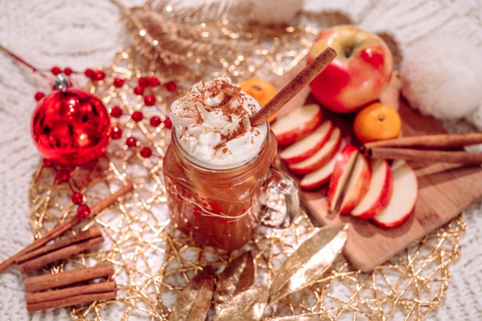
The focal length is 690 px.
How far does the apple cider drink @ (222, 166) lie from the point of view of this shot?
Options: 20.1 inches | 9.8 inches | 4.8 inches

20.1 inches

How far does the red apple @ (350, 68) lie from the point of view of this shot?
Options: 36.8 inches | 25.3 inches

25.3 inches

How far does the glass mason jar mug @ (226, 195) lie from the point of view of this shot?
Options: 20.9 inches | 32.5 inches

20.9 inches

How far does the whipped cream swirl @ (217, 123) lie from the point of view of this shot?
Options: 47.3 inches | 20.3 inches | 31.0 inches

20.3 inches

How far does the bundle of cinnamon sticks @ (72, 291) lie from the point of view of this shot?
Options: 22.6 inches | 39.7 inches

22.6 inches

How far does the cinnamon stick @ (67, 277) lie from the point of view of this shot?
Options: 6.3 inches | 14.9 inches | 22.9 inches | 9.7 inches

22.9 inches

